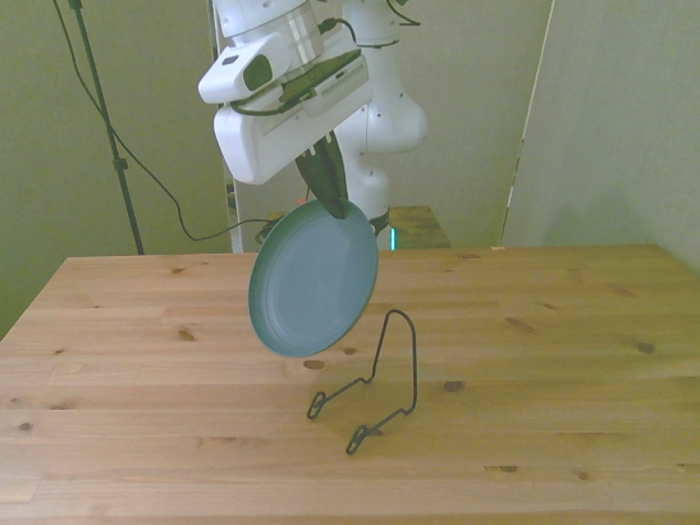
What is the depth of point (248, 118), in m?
0.458
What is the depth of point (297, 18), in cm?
44.7
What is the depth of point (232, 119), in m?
0.455
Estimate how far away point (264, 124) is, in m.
0.481
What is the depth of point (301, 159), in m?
0.533
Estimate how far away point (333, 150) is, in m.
0.554
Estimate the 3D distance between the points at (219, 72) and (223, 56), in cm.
3.2
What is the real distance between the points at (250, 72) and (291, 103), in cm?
6.8
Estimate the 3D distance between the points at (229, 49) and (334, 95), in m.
0.120
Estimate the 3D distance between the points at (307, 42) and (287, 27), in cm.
2.5
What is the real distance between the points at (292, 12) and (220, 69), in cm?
8.1
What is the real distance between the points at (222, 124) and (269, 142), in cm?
4.8
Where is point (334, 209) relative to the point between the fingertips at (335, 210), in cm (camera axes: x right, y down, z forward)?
-0.3, 0.1, -1.6
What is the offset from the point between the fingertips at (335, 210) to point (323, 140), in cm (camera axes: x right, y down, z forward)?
-1.8, -6.8, -5.1
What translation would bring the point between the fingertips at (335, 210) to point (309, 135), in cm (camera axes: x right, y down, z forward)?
-3.5, -6.6, -7.5
